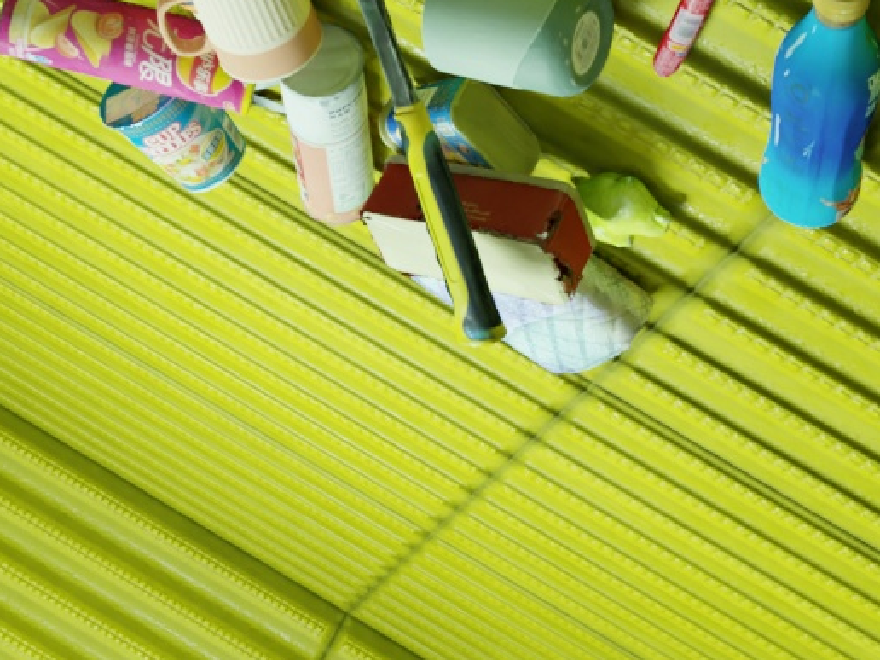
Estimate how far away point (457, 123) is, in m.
1.19
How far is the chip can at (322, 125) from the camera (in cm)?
130.5
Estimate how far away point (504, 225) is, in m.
1.16
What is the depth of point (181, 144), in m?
1.33
